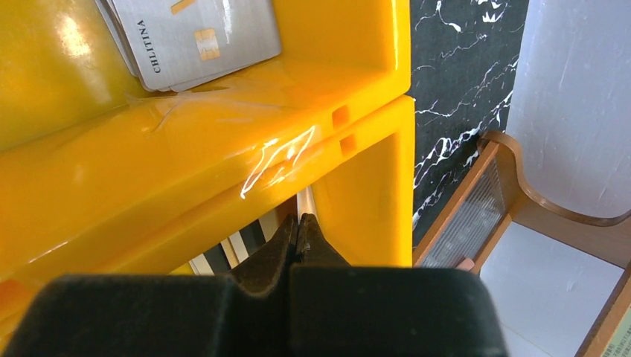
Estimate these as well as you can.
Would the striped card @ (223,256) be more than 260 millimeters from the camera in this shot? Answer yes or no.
no

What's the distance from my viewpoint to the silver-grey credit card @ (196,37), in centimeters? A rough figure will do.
12 centimeters

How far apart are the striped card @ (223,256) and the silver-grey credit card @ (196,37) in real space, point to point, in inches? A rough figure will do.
4 inches

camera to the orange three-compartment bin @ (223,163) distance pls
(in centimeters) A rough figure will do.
8 centimeters

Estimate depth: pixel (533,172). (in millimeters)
414 millimeters

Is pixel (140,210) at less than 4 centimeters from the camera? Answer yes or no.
no

